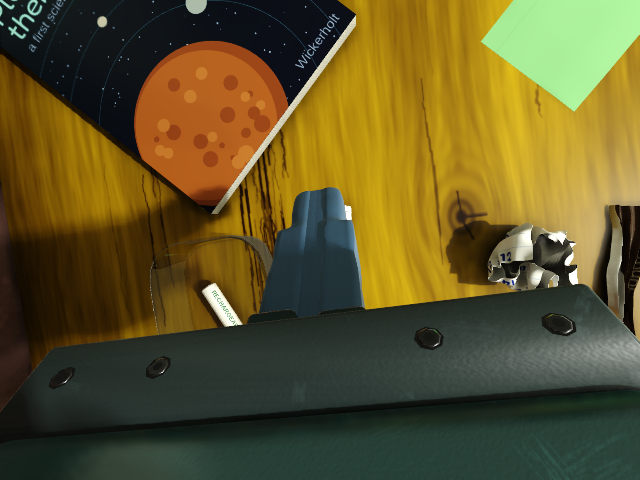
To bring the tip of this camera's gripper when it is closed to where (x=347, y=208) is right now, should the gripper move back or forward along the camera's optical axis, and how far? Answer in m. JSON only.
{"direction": "forward", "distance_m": 0.064}

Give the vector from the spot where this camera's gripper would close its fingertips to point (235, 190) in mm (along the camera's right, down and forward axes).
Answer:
(-59, -20, 80)

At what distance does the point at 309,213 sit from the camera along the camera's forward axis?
13.0 cm

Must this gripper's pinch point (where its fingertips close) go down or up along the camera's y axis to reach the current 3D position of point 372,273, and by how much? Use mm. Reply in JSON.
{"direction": "down", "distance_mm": 36}

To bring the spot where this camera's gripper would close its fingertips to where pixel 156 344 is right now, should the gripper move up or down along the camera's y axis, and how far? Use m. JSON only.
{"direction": "down", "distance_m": 0.035}

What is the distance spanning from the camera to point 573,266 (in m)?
0.187

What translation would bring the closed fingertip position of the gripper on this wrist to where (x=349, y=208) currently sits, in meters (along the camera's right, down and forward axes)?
(0.018, -0.006, 0.065)

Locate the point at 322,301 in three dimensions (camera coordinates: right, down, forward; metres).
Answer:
(0.001, 0.016, 0.088)

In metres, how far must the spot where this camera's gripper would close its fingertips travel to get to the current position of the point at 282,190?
0.084

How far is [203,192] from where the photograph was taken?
22.2 cm

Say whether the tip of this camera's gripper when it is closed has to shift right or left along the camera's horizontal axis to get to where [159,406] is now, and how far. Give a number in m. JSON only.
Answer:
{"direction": "left", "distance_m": 0.028}

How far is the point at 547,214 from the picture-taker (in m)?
0.215

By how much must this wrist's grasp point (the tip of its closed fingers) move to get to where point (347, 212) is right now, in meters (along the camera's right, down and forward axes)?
(0.017, -0.004, 0.064)

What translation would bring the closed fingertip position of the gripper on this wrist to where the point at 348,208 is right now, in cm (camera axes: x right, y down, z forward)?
(1.8, -0.6, 6.5)

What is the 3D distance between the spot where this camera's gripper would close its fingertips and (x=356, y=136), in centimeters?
9.2

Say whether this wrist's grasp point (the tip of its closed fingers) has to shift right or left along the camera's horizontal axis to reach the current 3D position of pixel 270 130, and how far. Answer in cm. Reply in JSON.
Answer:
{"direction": "left", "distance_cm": 3.2}

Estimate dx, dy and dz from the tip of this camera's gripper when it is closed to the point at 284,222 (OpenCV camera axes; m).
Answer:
(-0.025, 0.002, 0.078)
